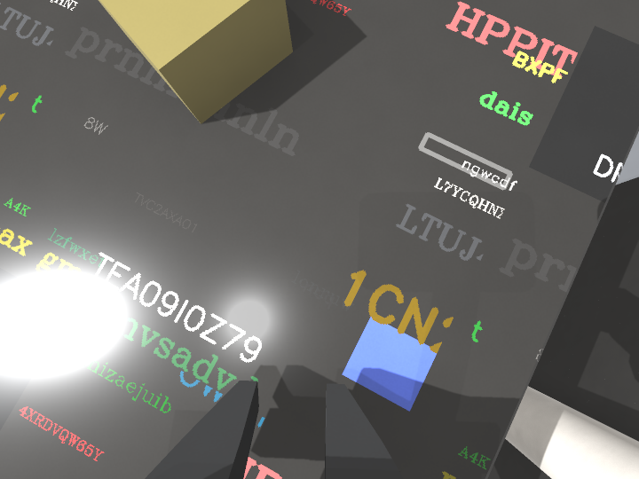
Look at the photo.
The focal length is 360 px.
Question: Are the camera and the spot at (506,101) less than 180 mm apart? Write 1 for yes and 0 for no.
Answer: 1

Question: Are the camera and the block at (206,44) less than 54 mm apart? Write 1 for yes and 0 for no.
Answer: 0

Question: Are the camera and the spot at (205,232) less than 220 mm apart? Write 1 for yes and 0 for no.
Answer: 1

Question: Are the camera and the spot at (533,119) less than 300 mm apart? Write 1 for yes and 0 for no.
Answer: 1

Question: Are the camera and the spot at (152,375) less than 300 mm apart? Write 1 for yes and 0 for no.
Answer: 1

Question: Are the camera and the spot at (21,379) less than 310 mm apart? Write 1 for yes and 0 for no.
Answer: 1

